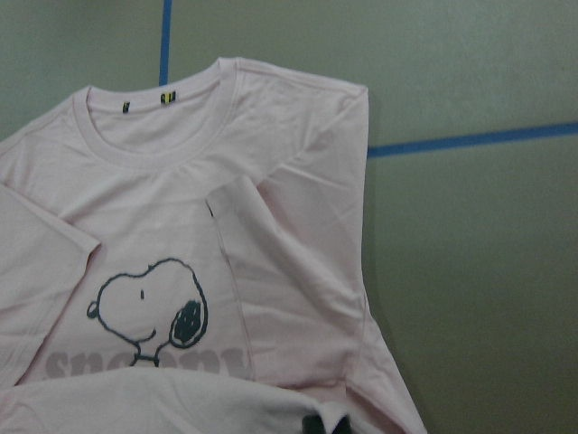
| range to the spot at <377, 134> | 36.2 cm |
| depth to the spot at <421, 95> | 36.0 cm |
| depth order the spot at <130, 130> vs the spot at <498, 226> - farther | the spot at <130, 130> |
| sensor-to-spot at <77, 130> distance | 44.8 cm |
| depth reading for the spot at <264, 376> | 33.0 cm |
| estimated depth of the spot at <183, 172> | 40.0 cm |
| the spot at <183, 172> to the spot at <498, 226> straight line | 27.7 cm |
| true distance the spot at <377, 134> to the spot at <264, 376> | 22.2 cm |
